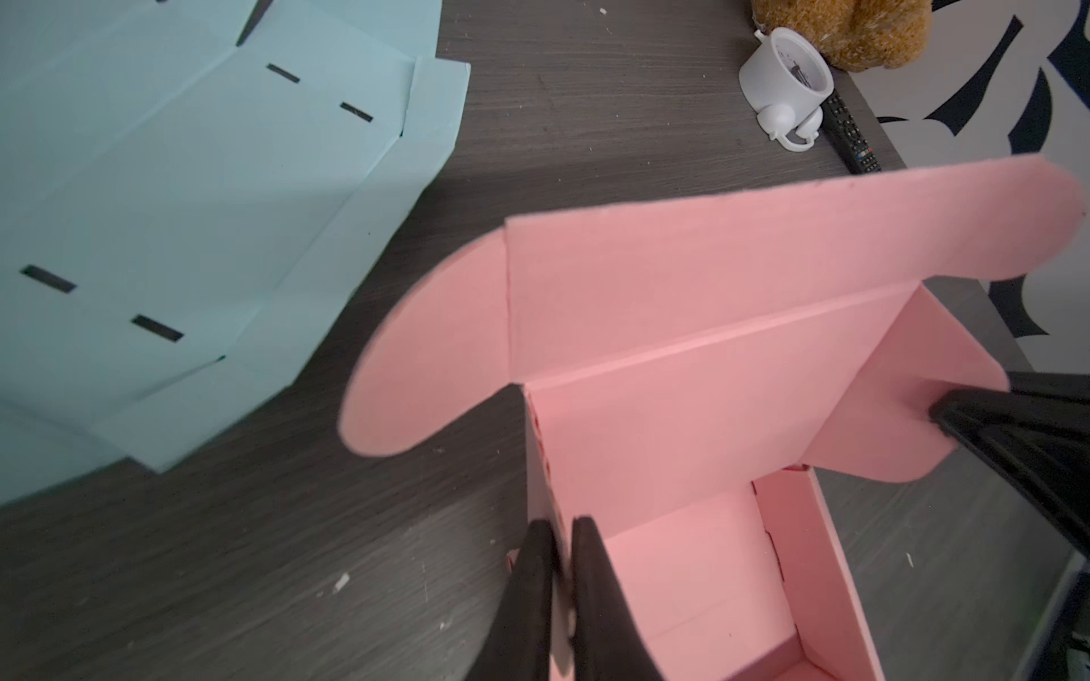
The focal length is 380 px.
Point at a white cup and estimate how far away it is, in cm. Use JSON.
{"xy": [785, 76], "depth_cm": 38.2}
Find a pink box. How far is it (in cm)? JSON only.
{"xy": [724, 341], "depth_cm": 10.8}
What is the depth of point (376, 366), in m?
0.070
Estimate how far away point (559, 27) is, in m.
0.337
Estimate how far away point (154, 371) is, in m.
0.158
